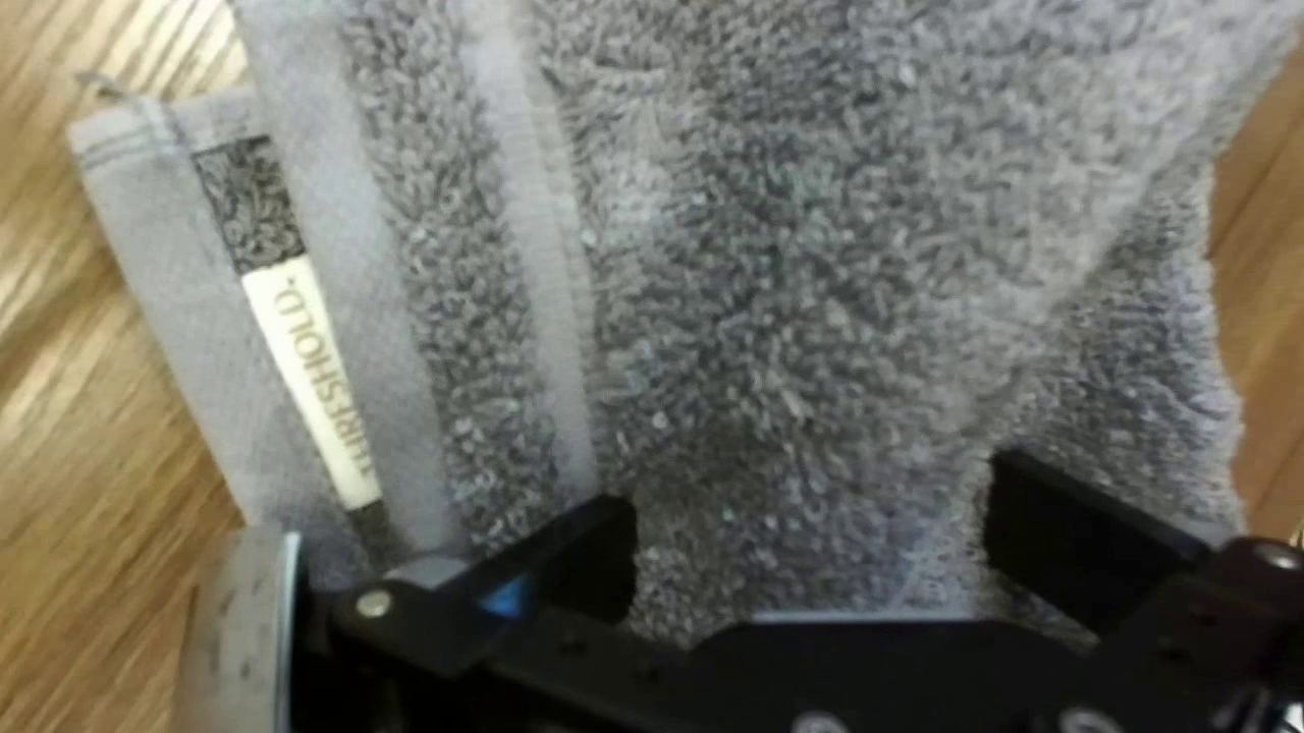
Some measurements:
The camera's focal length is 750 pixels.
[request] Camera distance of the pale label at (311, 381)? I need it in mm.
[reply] Looks like 116 mm.
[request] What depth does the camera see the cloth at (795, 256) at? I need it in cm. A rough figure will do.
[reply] It's about 12 cm away.
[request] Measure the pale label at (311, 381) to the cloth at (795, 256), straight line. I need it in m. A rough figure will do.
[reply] My estimate is 0.08 m.
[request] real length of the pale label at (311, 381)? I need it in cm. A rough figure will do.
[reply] Best guess, 4 cm.
